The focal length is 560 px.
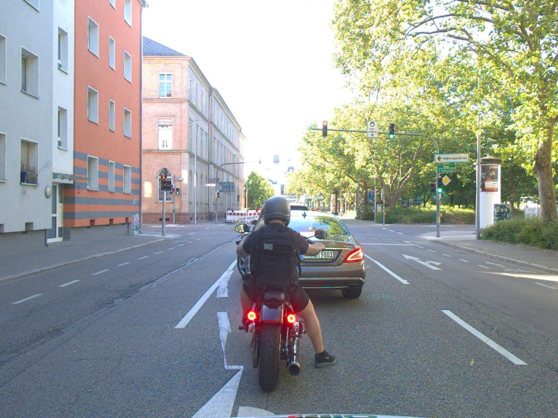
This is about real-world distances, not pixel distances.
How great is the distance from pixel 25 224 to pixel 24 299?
9040 mm

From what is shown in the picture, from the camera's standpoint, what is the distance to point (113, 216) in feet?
87.7

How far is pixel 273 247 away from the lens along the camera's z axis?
15.8 ft

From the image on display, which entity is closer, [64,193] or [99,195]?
[64,193]

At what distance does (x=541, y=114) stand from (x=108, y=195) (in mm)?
18653

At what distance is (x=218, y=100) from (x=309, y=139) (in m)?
14.9

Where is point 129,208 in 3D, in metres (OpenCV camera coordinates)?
(-7.71, -0.02, 29.42)

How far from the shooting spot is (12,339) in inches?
276

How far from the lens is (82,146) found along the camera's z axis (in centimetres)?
2298

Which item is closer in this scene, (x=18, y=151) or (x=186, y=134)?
(x=18, y=151)

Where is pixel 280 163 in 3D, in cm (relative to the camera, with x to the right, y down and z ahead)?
(11, -401, 5197)

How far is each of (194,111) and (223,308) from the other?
44529 millimetres

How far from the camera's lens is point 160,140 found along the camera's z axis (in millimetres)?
49068

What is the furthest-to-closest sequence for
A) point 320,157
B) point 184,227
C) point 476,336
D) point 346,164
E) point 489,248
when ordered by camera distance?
point 320,157 → point 346,164 → point 184,227 → point 489,248 → point 476,336

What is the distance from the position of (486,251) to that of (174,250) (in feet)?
37.0

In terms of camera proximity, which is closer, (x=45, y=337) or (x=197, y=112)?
(x=45, y=337)

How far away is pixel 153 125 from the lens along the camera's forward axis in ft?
159

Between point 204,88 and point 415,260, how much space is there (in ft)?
145

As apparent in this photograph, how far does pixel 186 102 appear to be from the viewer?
4845cm

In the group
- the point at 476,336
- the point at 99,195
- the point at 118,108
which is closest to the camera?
the point at 476,336

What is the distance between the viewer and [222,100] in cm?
6645

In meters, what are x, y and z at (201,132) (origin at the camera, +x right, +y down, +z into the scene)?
(-7.61, -7.11, 55.41)

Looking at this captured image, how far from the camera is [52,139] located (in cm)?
2002
